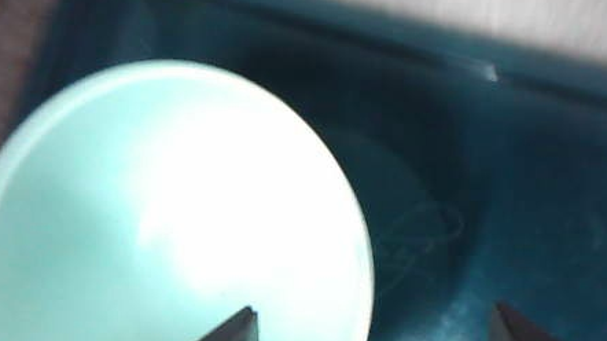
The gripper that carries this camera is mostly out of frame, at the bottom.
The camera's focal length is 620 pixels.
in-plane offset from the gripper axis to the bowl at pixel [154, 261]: 77 mm to the left and 34 mm down
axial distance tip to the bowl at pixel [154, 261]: 88 mm
